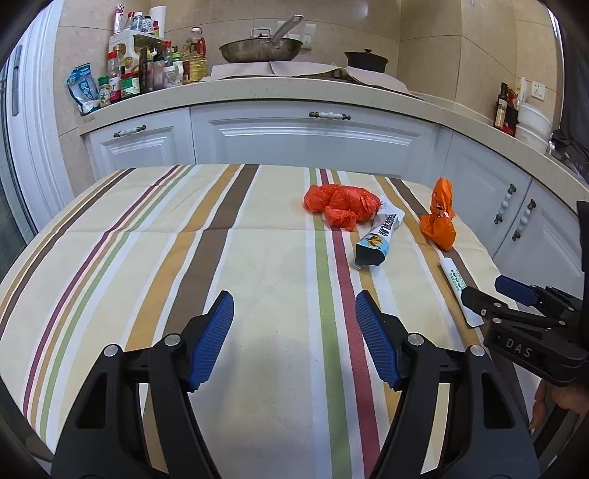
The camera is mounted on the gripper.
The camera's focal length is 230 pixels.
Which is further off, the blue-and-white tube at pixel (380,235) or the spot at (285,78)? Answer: the spot at (285,78)
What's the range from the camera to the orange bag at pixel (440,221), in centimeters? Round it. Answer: 24 cm
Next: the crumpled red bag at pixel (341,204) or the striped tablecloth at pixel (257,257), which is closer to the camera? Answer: the striped tablecloth
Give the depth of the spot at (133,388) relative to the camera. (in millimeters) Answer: 57 mm
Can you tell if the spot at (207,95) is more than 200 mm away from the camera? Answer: yes
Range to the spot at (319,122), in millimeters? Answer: 581 mm
